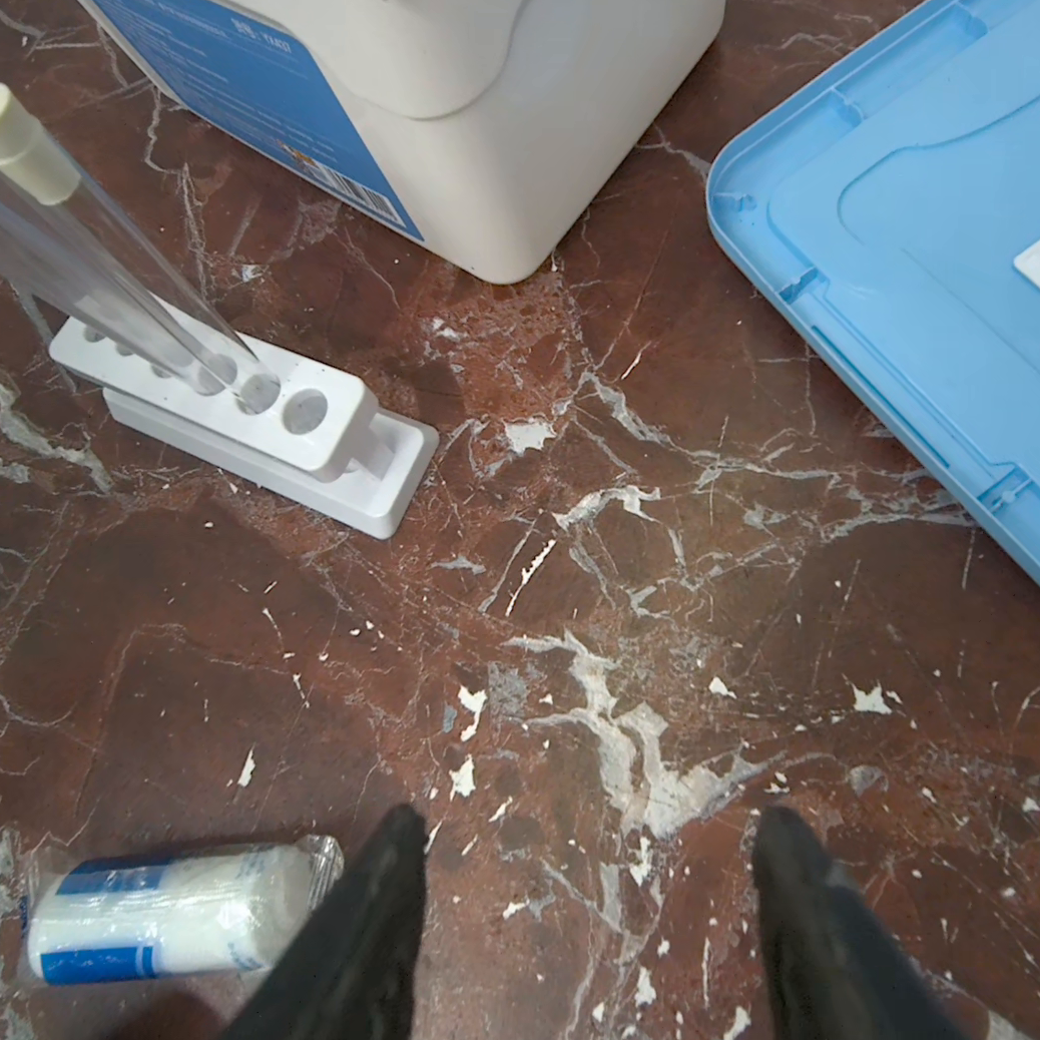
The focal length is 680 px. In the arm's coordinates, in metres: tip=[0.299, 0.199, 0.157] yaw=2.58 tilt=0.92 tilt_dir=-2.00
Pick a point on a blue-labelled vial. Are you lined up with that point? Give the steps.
Blue-labelled vial: pixel (175, 905)
Spot straight below the gripper: (649, 809)
Offset right in the image ~ -0.142 m
Offset up in the image ~ -0.023 m
Image right, in the arm's axes = (cos(yaw), sin(yaw)) = (cos(2.58), sin(2.58)) = (-0.846, 0.533)
Image up, in the arm's axes = (-sin(yaw), cos(yaw)) = (-0.533, -0.846)
Move = offset right * image right + offset up * image up = -0.142 * (-0.846, 0.533) + (-0.023) * (-0.533, -0.846) = (0.132, -0.056) m
Goal = tip + move = (0.299, 0.199) + (0.132, -0.056) = (0.431, 0.143) m
Length of the move = sqrt(0.132**2 + (-0.056)**2) = 0.143 m
Lined up (within 0.02 m)? 0.143 >= 0.02, so no
